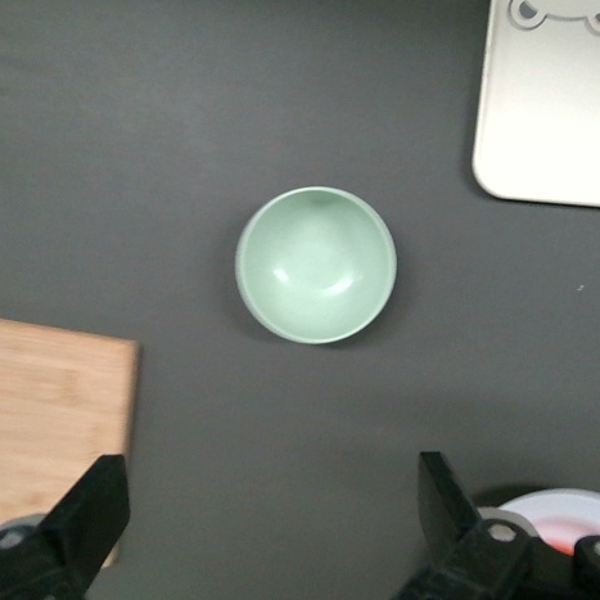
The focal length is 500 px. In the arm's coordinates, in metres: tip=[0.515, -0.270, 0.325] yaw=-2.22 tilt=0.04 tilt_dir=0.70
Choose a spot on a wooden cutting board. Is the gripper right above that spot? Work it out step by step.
Wooden cutting board: pixel (7, 407)
Going straight down, the gripper lands at: (307, 342)
Offset right in the picture ≈ -0.305 m
Offset up in the picture ≈ -0.068 m
Picture right, in the arm's axes = (cos(yaw), sin(yaw)) = (cos(-2.22), sin(-2.22)) = (-0.605, -0.797)
Picture up, in the arm's axes = (-sin(yaw), cos(yaw)) = (0.797, -0.605)
Move = offset right * picture right + offset up * picture up = -0.305 * (-0.605, -0.797) + (-0.068) * (0.797, -0.605) = (0.130, 0.284) m
Goal = tip + move = (0.515, -0.270) + (0.130, 0.284) = (0.645, 0.014) m
Distance to move = sqrt(0.130^2 + 0.284^2) = 0.312 m
Lined up (within 0.02 m)? 0.312 >= 0.02, so no
